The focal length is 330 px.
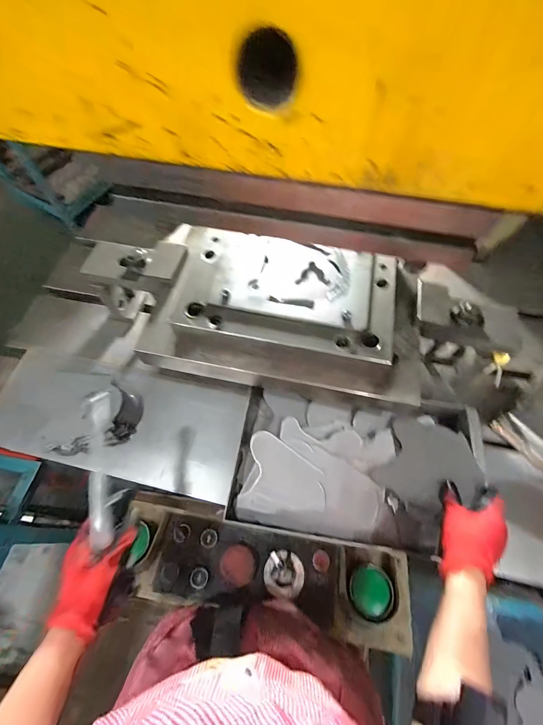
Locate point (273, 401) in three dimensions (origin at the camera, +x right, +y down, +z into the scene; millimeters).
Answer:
(4, 70, 580)

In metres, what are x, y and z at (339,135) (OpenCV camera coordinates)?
(0.027, -0.091, 0.131)

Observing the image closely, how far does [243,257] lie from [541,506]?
65.8 centimetres

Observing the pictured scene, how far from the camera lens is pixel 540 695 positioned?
0.833m

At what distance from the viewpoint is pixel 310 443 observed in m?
0.542

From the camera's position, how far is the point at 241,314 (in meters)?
0.484

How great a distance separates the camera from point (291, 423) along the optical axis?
0.551m

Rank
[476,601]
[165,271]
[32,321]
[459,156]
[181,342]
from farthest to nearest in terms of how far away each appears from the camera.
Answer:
1. [32,321]
2. [165,271]
3. [181,342]
4. [476,601]
5. [459,156]

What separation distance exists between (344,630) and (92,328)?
74.1cm

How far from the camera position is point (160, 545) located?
578 mm

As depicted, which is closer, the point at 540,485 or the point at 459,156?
the point at 459,156

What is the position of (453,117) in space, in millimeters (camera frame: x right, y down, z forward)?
(66, -88, 118)

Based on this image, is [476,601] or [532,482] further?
[532,482]

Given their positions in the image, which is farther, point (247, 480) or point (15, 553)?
point (15, 553)

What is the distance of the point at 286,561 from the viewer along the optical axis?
1.868 feet

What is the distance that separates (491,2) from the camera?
9.5cm

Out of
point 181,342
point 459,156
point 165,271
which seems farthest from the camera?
point 165,271

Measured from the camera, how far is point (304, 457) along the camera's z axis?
53.6 centimetres

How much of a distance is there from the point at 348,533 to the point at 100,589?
33.3 cm

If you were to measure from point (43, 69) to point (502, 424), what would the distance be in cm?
75.9

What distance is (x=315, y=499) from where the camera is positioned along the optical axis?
1.695 feet

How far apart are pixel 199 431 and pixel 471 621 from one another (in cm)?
48.9

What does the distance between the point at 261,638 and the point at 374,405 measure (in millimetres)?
364
